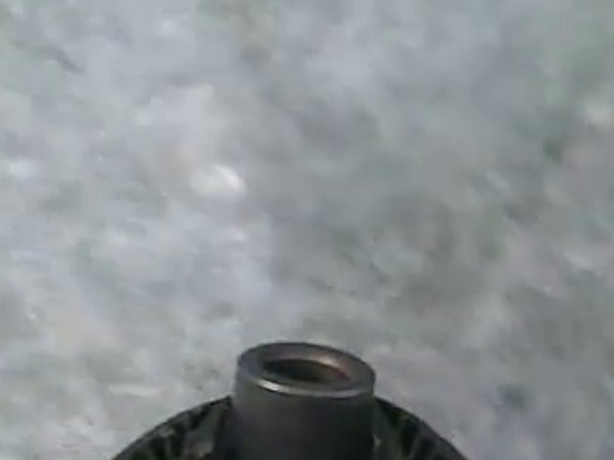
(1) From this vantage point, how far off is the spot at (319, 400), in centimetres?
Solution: 10.2 centimeters.
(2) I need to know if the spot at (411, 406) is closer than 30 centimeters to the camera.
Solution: Yes.
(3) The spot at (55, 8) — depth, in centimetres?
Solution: 13.7 centimeters.
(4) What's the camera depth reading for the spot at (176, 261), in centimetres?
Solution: 13.9 centimeters.
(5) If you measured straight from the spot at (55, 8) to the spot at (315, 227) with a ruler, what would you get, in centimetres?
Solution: 5.2 centimeters.
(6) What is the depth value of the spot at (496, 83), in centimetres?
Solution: 13.5 centimeters.
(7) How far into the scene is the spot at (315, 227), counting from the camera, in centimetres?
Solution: 13.8 centimeters.
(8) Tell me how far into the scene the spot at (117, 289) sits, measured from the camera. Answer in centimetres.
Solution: 14.0 centimeters.
